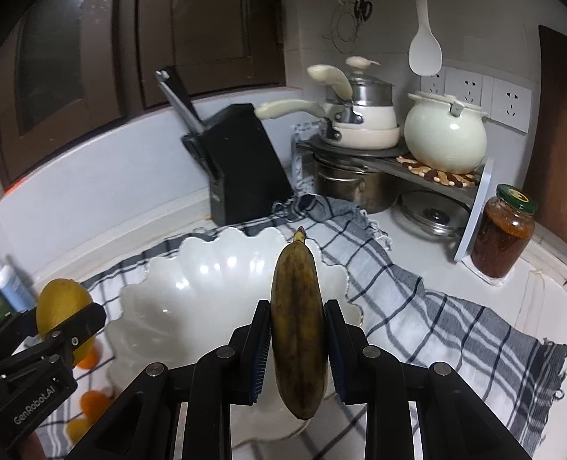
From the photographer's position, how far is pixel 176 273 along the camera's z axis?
0.314 metres

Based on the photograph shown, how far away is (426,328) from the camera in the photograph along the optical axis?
0.790 ft

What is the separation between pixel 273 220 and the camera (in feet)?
1.510

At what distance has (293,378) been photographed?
85mm

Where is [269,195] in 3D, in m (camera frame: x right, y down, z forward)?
(-0.028, -0.066, 0.463)

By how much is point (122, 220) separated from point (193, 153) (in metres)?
0.213

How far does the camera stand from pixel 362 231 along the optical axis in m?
0.404

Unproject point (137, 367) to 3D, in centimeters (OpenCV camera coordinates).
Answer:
(-16.5, 14.8, 19.6)

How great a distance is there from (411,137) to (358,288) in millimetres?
276

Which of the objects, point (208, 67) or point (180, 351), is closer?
point (180, 351)

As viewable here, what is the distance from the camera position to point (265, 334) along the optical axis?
0.301ft

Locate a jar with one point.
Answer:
(503, 233)

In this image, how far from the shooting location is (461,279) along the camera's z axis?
1.005 ft

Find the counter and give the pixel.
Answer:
(557, 288)

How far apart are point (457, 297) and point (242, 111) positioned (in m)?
0.453

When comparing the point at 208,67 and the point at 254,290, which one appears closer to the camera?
the point at 254,290

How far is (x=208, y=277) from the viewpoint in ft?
1.074

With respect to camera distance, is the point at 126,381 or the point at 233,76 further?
the point at 233,76

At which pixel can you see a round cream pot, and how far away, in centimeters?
(445, 133), 28.9 centimeters

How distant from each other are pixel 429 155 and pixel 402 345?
0.298 m
